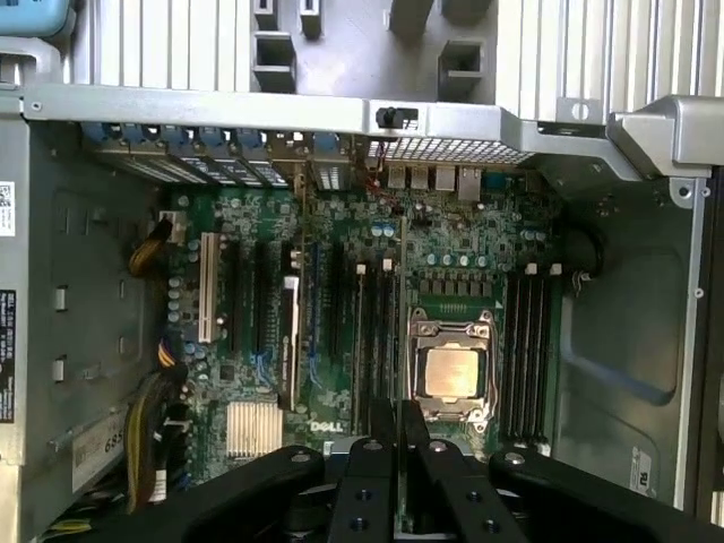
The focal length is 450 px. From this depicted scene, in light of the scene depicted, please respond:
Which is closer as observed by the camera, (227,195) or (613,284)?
(613,284)

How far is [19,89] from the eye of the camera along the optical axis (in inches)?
8.02

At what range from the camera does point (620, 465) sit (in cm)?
28.3

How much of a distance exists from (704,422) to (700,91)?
318 millimetres

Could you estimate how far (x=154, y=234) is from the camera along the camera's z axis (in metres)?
0.294

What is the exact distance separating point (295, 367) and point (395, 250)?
12.8cm

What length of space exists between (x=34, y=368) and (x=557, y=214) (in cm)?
37.0

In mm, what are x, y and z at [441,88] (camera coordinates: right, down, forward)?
(66, -154, 364)

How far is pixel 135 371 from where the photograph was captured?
0.323 meters

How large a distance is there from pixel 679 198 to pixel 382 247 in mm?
202

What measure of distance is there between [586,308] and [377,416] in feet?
0.874

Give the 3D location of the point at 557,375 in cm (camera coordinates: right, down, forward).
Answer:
(16.4, 8.2, 37.1)

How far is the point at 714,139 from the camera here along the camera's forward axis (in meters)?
0.218

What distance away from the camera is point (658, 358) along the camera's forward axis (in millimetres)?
250

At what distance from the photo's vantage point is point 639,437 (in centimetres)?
26.5

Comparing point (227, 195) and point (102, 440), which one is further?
point (227, 195)

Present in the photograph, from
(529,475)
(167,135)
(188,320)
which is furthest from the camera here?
(188,320)

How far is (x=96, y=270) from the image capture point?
26.9 cm

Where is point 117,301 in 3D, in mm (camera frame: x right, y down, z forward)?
(-163, 17, 295)

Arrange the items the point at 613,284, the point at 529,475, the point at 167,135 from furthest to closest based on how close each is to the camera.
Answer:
the point at 613,284 → the point at 167,135 → the point at 529,475

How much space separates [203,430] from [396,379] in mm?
164

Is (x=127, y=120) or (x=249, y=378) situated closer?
(x=127, y=120)

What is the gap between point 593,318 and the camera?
1.082 feet
